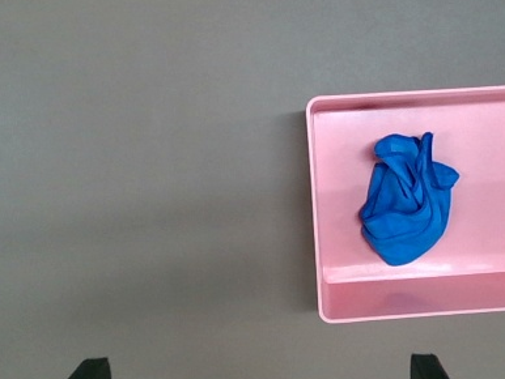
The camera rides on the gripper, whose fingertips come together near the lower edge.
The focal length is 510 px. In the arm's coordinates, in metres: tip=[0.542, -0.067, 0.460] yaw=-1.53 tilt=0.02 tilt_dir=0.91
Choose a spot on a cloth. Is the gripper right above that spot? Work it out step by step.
Cloth: pixel (403, 214)
Spot straight below the gripper: (288, 191)
Offset right in the image ≈ 0.134 m
Offset up in the image ≈ -0.024 m
Image right, in the arm's axes = (cos(yaw), sin(yaw)) = (cos(-1.53), sin(-1.53)) = (0.041, -0.999)
Image up, in the arm's axes = (-sin(yaw), cos(yaw)) = (0.999, 0.041)
Move = offset right × image right + offset up × image up = 0.134 × (0.041, -0.999) + (-0.024) × (0.999, 0.041) = (-0.018, -0.135) m
Goal = tip + move = (0.542, -0.067) + (-0.018, -0.135) = (0.524, -0.202) m
Distance to move = √((-0.018)² + (-0.135)²) = 0.136 m
Lined up (within 0.02 m)? 0.136 ≥ 0.02, so no
